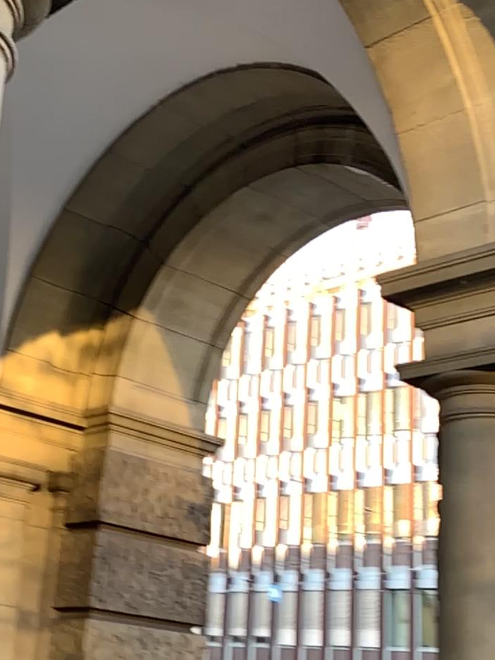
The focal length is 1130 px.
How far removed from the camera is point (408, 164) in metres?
4.89

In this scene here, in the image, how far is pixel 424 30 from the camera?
15.3 ft

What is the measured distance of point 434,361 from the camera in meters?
4.59

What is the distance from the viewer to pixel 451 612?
4.20 metres

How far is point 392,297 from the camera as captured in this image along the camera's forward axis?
15.7ft
